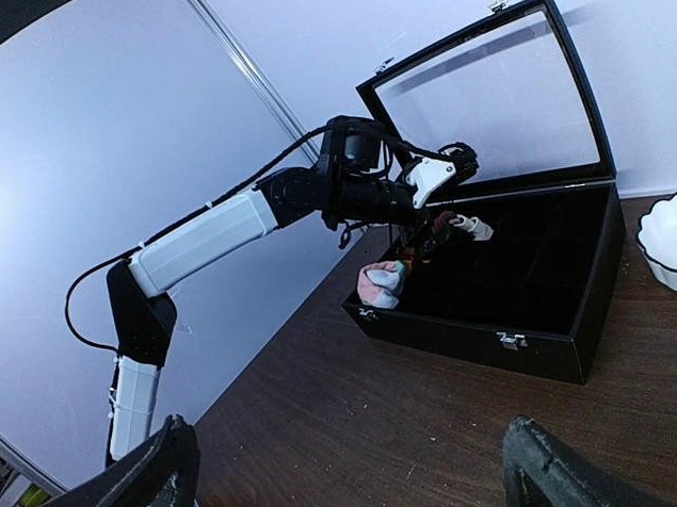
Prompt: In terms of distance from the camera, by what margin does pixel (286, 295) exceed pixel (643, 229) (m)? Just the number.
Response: 0.550

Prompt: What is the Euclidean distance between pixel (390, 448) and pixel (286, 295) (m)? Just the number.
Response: 0.541

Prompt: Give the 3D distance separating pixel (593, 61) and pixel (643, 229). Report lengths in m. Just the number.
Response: 0.233

